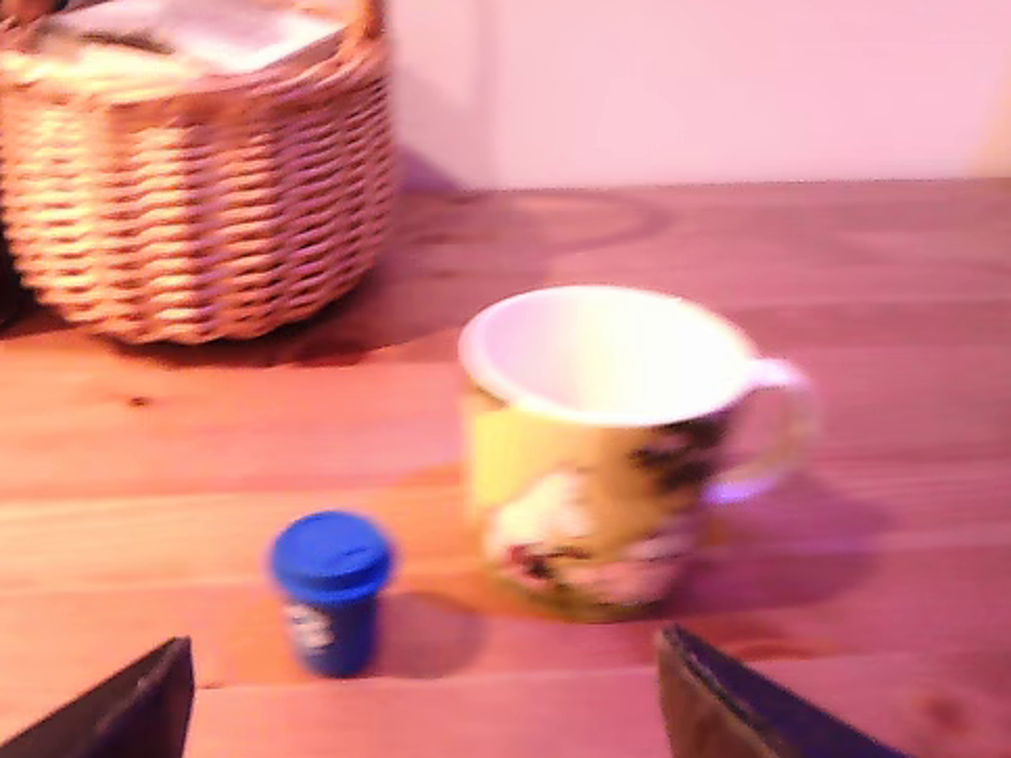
I'm curious how wide the cup located at <606, 391> is. (Unit: m)

0.11

